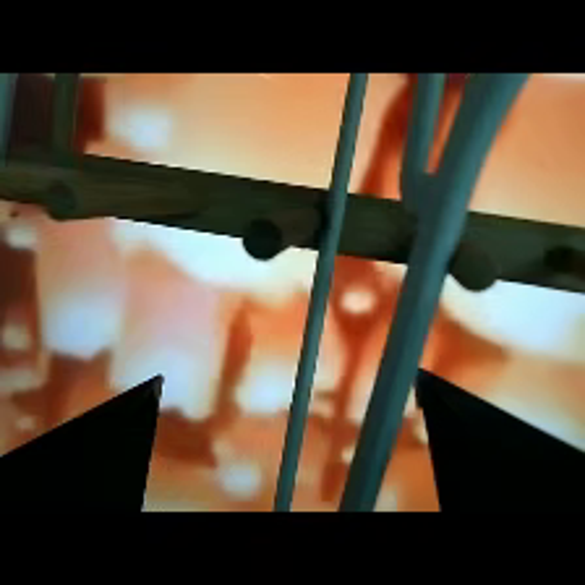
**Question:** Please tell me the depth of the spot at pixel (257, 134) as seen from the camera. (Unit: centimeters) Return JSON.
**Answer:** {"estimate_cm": 21.5}

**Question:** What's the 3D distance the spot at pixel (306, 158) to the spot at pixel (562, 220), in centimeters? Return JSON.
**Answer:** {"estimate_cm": 8.5}

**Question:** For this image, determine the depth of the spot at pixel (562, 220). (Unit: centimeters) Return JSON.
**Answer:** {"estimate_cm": 19.8}

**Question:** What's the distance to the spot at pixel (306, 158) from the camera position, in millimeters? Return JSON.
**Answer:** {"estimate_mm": 212}

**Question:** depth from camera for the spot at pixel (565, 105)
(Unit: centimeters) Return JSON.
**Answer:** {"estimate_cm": 19.4}

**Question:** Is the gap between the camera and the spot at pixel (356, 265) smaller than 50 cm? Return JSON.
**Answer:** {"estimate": true}

